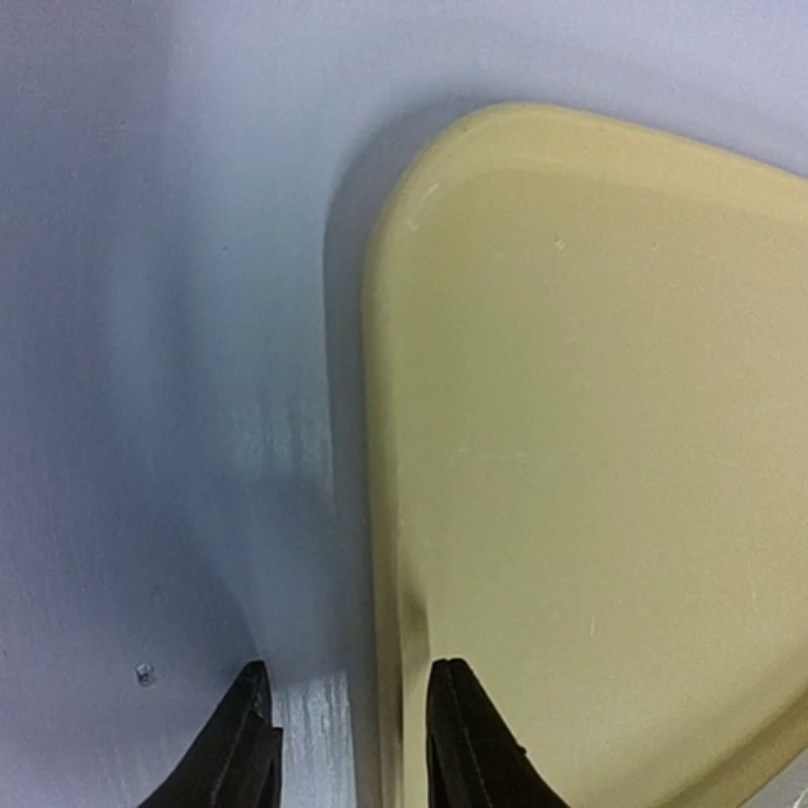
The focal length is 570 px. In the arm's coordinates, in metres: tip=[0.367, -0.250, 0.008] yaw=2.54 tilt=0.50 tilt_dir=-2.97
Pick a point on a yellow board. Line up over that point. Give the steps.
Yellow board: pixel (593, 457)
Spot straight below the gripper: (343, 657)
Gap right in the image ≈ 0.055 m
Gap up in the image ≈ 0.035 m
Image right, in the arm's axes = (cos(yaw), sin(yaw)) = (cos(2.54), sin(2.54)) = (-0.824, 0.566)
Image up, in the arm's axes = (-sin(yaw), cos(yaw)) = (-0.566, -0.824)
Move = gap right * image right + gap up * image up = 0.055 * (-0.824, 0.566) + 0.035 * (-0.566, -0.824) = (-0.065, 0.002) m
Target = tip + move = (0.367, -0.250) + (-0.065, 0.002) = (0.302, -0.248) m
Length of the move = sqrt((-0.065)^2 + 0.002^2) = 0.065 m
Lined up before moving (within 0.02 m)? 0.065 >= 0.02, so no
